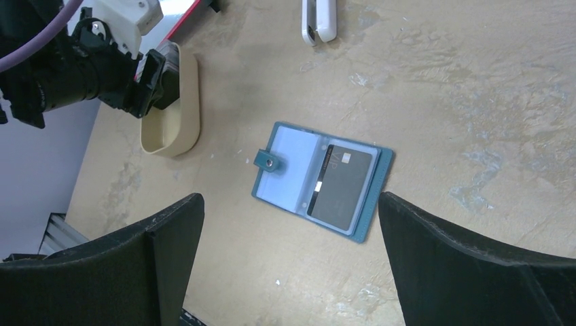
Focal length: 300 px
Locate the dark VIP card relative to the gripper fingertips. Express the answer as x, y, z in meters on the camera axes x forward, y left, z up.
=> (0.175, -0.060, 0.021)
